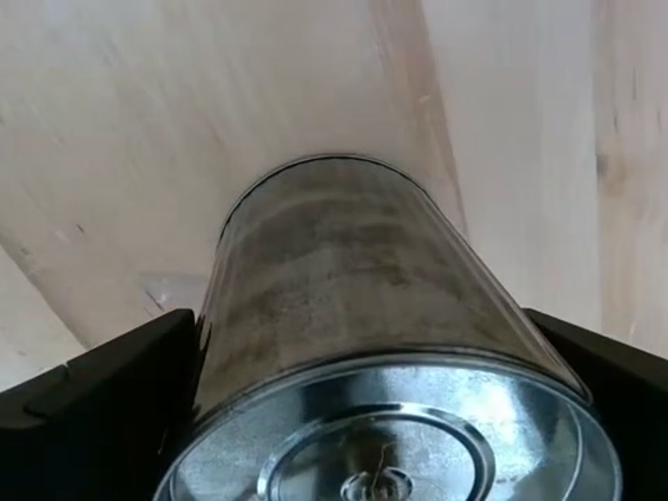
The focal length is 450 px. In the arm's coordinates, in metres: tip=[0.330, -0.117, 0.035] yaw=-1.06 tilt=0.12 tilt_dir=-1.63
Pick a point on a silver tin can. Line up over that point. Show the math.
Silver tin can: at (390, 391)
Going straight down, the gripper lands at: (357, 333)
Gap right in the picture ≈ -0.003 m
Gap up in the picture ≈ 0.018 m, after correcting for the viewing angle (in raw pixels, the point is below the landing spot)
Picture right, in the arm's axes = (cos(yaw), sin(yaw)) = (cos(-1.06), sin(-1.06)) = (0.489, -0.872)
Picture up, in the arm's axes = (-sin(yaw), cos(yaw)) = (0.872, 0.489)
Move = gap right × picture right + gap up × picture up = -0.003 × (0.489, -0.872) + 0.018 × (0.872, 0.489) = (0.014, 0.011) m
New position = tip + move = (0.330, -0.117) + (0.014, 0.011) = (0.344, -0.106) m
Distance to move = √(0.014² + 0.011²) = 0.018 m
Lined up before the move (within 0.02 m)? 0.018 < 0.02, so yes
